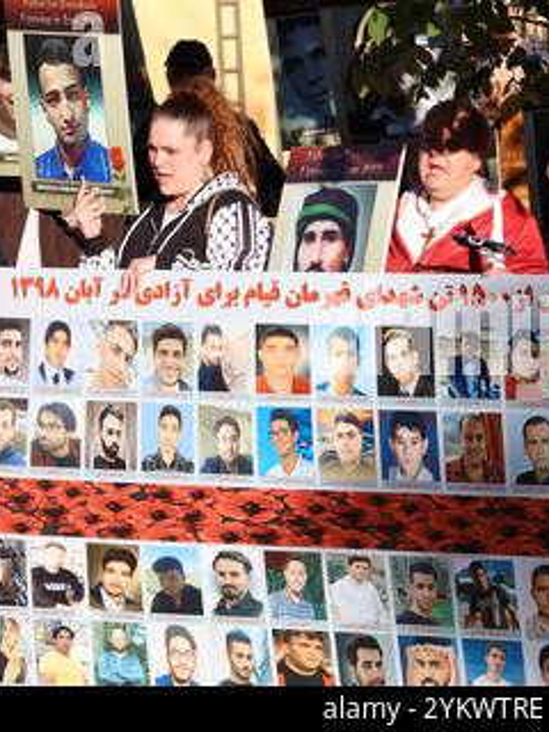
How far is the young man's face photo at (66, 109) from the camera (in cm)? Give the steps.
Edge pixels: (60, 62), (69, 146)
True span: about 30.2 cm
Apparent span = sqrt((69 - 60)^2 + (146 - 62)^2) = 84 px
Focal length: about 2490 px
Depth = focal length * true span / apparent span = 2490 * 30.2 / 84 = 895.2 cm
